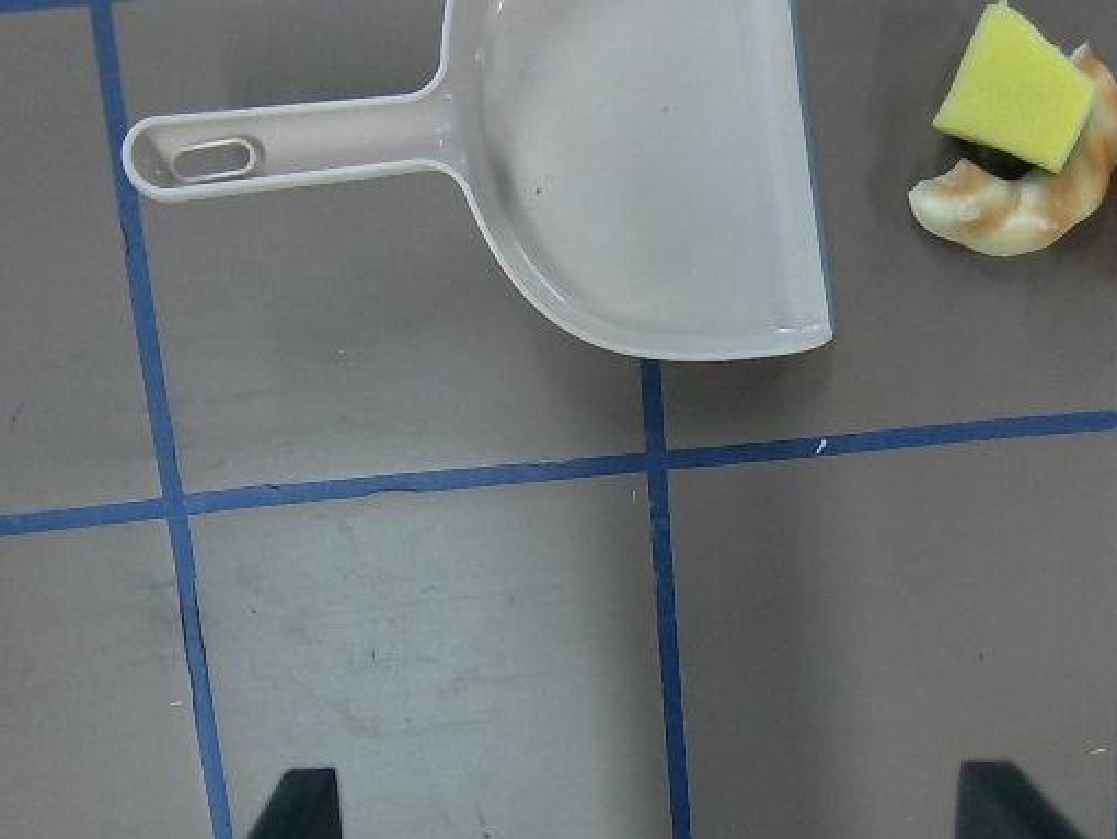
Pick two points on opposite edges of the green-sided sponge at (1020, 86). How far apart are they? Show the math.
True size ≈ 6.1 cm
Endpoints: (961, 60), (1087, 117)
Size in the image = √((1087 - 961)² + (117 - 60)²) = 138 px
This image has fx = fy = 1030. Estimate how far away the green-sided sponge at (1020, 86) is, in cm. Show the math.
Distance from the camera = focal length · true size / size in the image = 1030 · 6.1 / 138 = 45.5 cm
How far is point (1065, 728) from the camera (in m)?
0.542
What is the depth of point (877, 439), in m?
0.514
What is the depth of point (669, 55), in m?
0.478
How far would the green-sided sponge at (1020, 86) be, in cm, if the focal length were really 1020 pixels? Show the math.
Distance from the camera = focal length · true size / size in the image = 1020 · 6.1 / 138 = 45.1 cm
